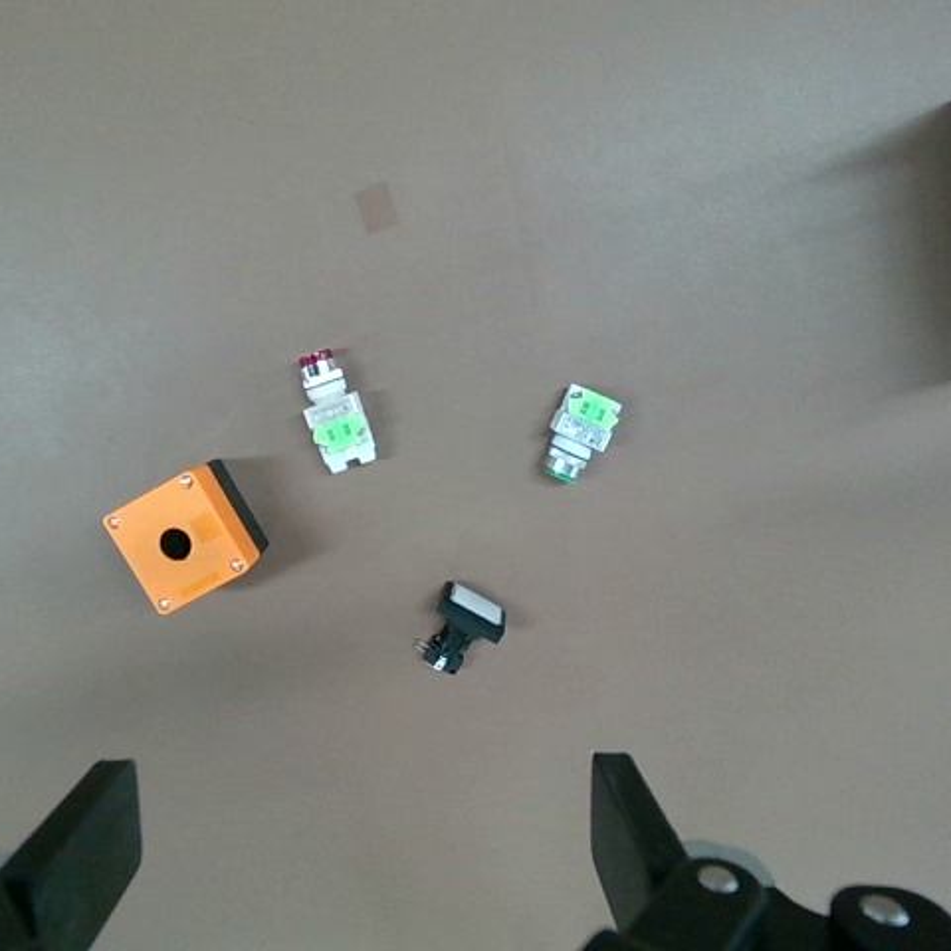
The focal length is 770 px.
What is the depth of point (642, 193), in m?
0.518
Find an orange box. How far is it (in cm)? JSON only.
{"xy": [189, 535], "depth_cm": 50.3}
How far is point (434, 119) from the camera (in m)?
0.514
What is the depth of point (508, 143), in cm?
51.5
